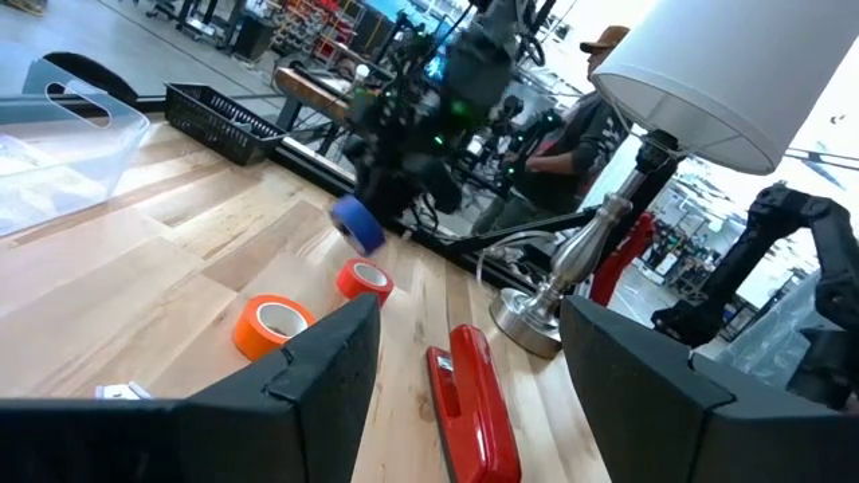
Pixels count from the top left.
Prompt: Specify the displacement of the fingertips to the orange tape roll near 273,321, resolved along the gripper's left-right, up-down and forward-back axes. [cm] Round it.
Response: Left: 14 cm; down: 13 cm; forward: 22 cm

